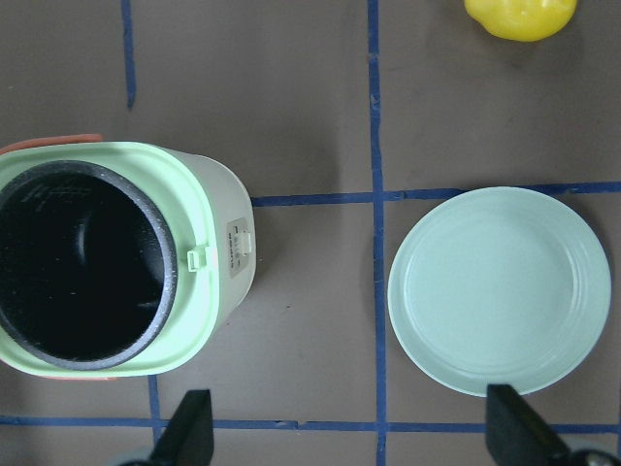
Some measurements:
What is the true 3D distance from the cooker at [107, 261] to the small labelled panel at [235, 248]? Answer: 14.6 centimetres
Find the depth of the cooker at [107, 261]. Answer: 41.2 centimetres
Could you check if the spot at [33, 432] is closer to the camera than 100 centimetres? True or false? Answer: True
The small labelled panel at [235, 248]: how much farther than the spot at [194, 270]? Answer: 5.4 centimetres
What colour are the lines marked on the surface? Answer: Dark blue
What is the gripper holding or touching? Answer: Nothing
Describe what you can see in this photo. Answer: An open rice cooker with a dark inner pot stands on the left of a grey surface marked with blue lines, and an empty round plate lies on the right. Part of a yellow object shows at the top edge. Two dark gripper fingers are visible at the bottom.
